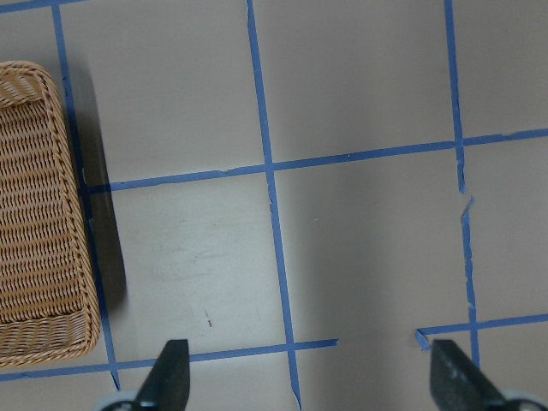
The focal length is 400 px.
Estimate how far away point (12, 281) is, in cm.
50.7
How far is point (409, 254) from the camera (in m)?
0.511
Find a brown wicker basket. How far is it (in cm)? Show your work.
Position in the image: (34, 215)
Edges: (50, 75), (50, 360)
Span in pixels = 360 - 75 = 285 px
Real span ≈ 32.3 cm
Distance from the camera = focal length × real span / span in pixels = 400 × 32.3 / 285 = 45.3 cm
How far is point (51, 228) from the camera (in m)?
0.502
